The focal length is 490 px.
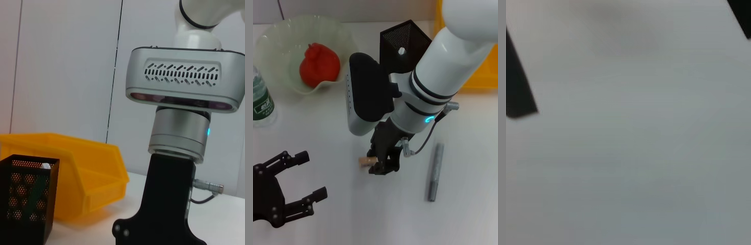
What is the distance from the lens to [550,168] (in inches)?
8.92

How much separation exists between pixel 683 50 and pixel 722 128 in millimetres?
46

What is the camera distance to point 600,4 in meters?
0.26

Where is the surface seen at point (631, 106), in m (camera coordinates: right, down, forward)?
(0.001, -0.008, 0.236)

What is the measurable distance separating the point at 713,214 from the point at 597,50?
0.10 metres

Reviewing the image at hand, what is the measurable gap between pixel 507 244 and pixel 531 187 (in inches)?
1.03

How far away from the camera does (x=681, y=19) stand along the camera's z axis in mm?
254

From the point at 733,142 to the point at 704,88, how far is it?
0.03m

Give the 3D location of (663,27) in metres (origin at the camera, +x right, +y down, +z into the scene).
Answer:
(0.018, -0.048, 0.253)

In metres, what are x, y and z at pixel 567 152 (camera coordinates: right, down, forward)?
(-0.028, 0.014, 0.229)

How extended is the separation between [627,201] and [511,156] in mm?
57

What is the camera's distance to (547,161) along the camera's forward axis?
0.749ft

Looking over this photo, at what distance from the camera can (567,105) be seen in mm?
239

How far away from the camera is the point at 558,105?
0.24 metres

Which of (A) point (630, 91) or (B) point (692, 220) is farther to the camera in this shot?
(A) point (630, 91)

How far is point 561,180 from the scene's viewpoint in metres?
0.22

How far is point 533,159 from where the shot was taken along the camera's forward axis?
22.9 cm

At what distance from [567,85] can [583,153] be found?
1.43 inches

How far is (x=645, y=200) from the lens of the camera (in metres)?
0.22
